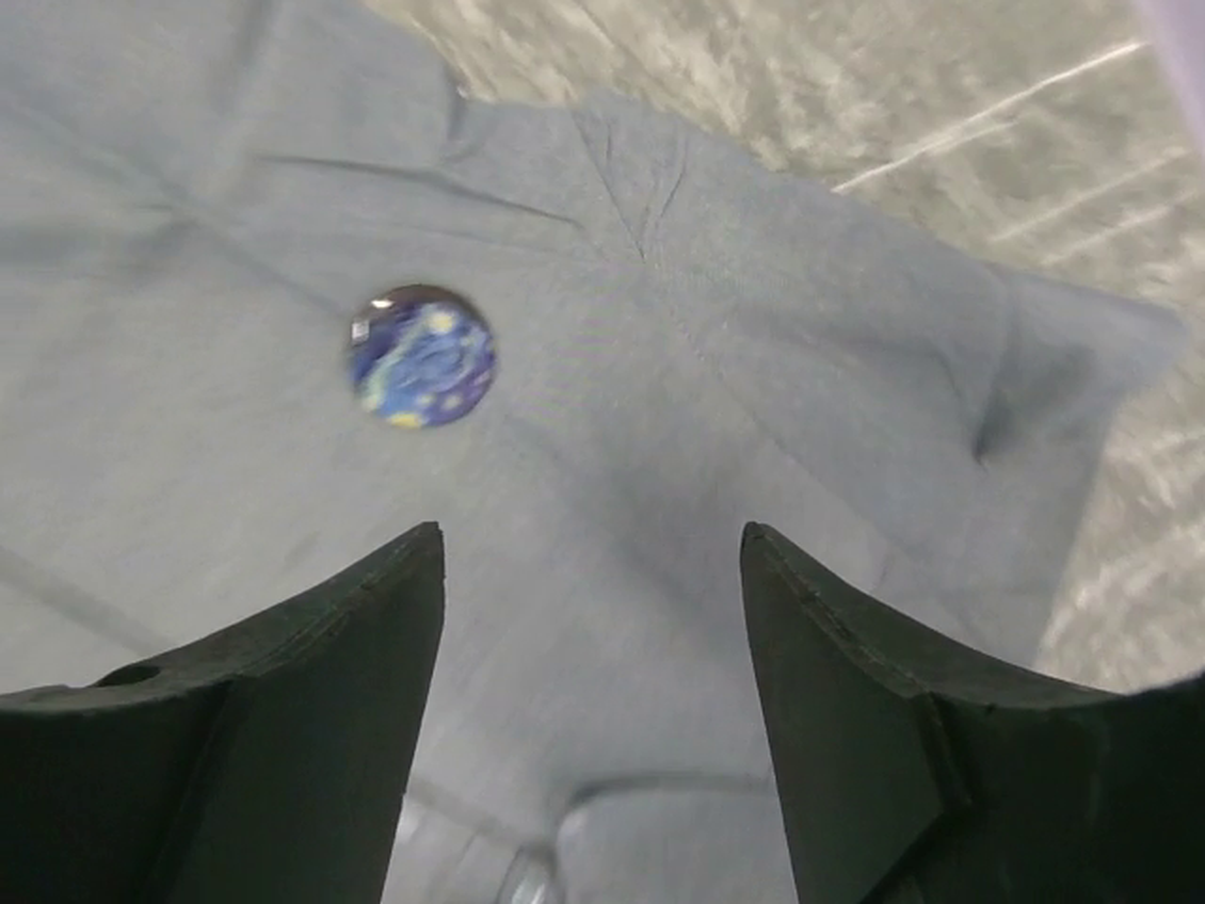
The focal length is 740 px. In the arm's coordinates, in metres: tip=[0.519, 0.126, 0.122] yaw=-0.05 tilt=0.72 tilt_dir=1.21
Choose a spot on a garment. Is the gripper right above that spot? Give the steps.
Garment: pixel (735, 347)
Where the gripper would land: (525, 443)
Gap right in the image ≈ 0.074 m
Gap up in the image ≈ 0.032 m
Image right, in the arm's axes = (cos(yaw), sin(yaw)) = (cos(-0.05), sin(-0.05)) = (0.999, -0.050)
Image up, in the arm's axes = (-sin(yaw), cos(yaw)) = (0.050, 0.999)
Move = gap right × image right + gap up × image up = 0.074 × (0.999, -0.050) + 0.032 × (0.050, 0.999) = (0.076, 0.028) m
Goal = tip + move = (0.519, 0.126) + (0.076, 0.028) = (0.595, 0.154) m
Distance to move = √(0.076² + 0.028²) = 0.081 m
Lined up (within 0.02 m)? 0.081 ≥ 0.02, so no
